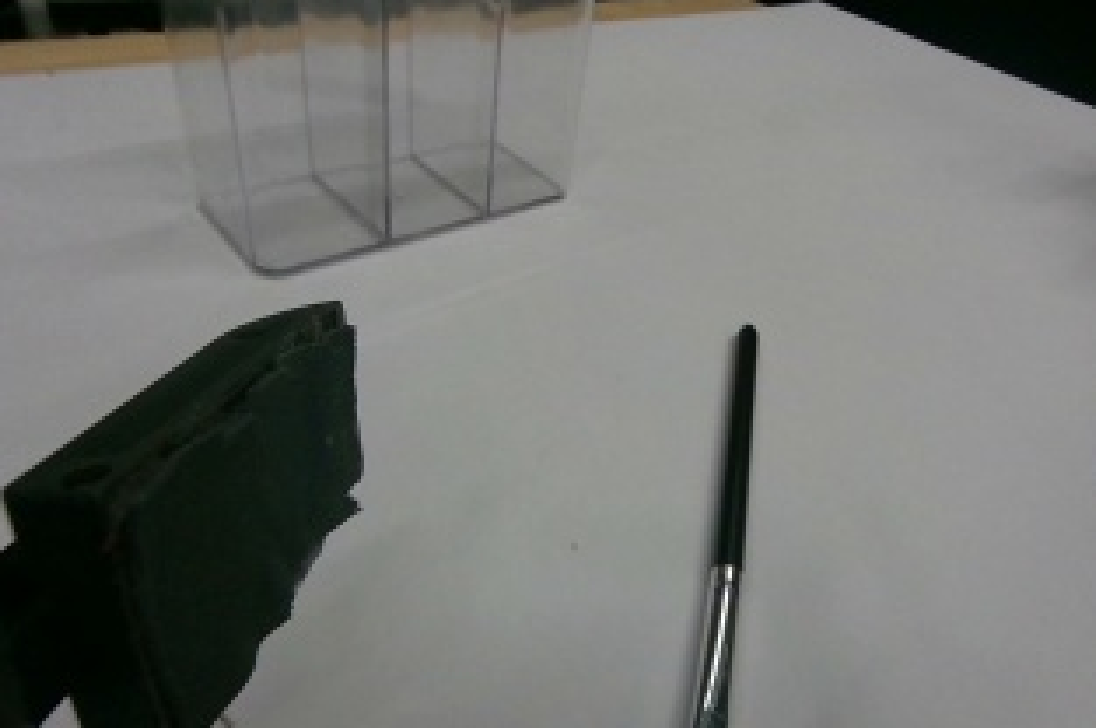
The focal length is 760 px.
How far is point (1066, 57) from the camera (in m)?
1.150
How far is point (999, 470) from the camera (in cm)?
23.0
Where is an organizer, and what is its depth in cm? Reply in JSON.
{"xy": [376, 29], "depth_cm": 22.1}
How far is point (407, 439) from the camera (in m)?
0.197
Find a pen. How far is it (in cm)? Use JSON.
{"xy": [716, 642], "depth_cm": 16.5}
